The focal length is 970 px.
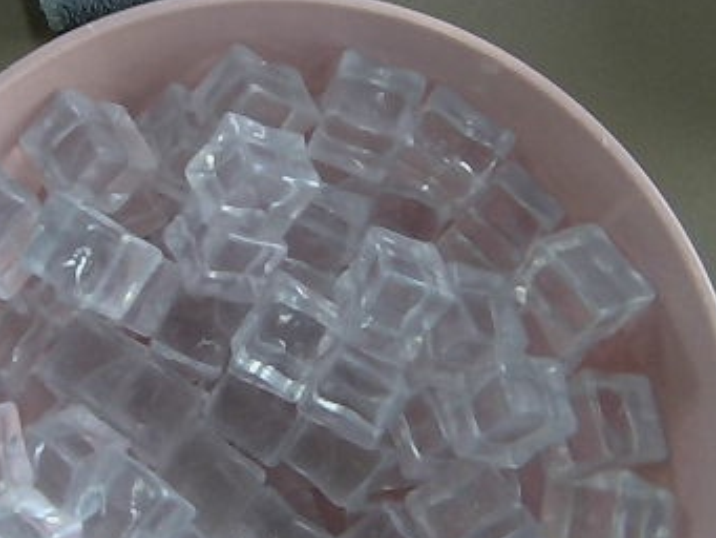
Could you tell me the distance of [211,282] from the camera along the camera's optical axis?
0.819 ft

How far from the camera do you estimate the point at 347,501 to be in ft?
0.821

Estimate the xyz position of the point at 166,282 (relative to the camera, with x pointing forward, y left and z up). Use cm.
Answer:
(24.7, 4.9, -0.4)

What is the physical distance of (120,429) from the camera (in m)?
0.242

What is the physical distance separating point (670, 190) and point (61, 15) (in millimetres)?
208

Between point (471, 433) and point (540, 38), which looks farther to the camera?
point (540, 38)

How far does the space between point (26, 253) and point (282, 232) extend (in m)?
0.065

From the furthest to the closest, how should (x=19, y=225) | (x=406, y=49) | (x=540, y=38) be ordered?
(x=540, y=38), (x=406, y=49), (x=19, y=225)

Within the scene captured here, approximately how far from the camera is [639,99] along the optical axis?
338mm

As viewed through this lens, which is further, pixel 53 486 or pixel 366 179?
pixel 366 179

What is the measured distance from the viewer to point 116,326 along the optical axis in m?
0.246

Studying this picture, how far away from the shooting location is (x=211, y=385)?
24.8 centimetres

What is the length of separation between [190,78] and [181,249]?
1.74 inches

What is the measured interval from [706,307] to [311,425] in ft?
0.326

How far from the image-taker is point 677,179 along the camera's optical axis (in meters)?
0.334

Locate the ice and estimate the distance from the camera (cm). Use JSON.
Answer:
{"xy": [288, 419], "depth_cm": 24.9}

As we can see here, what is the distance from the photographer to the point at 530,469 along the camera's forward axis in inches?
10.02

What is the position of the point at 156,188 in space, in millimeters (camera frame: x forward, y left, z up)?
(245, 52, 21)
